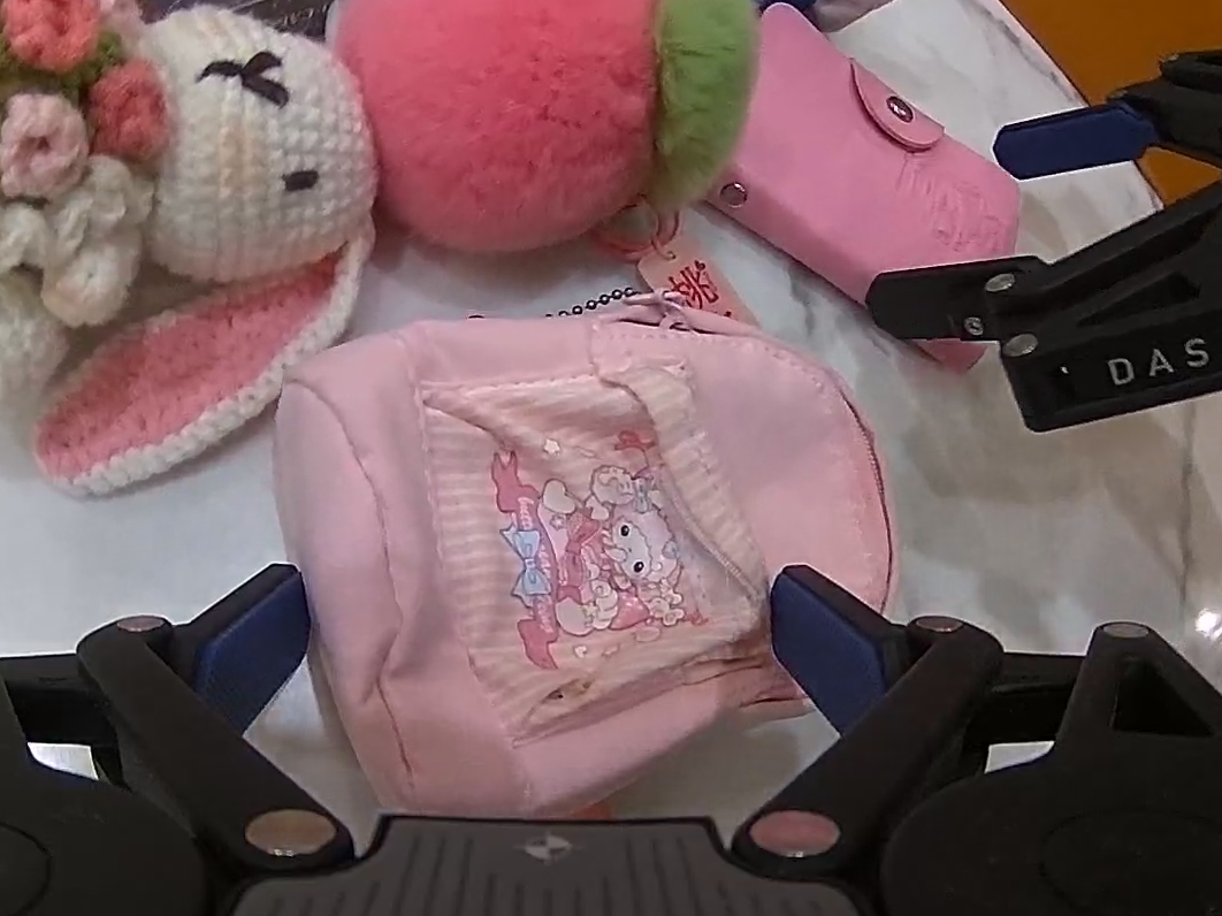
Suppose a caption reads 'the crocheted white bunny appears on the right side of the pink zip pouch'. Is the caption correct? no
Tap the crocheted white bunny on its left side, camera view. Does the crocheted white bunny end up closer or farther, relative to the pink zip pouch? closer
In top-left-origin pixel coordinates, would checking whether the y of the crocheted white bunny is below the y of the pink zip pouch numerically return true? yes
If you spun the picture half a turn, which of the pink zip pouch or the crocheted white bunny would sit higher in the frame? the pink zip pouch
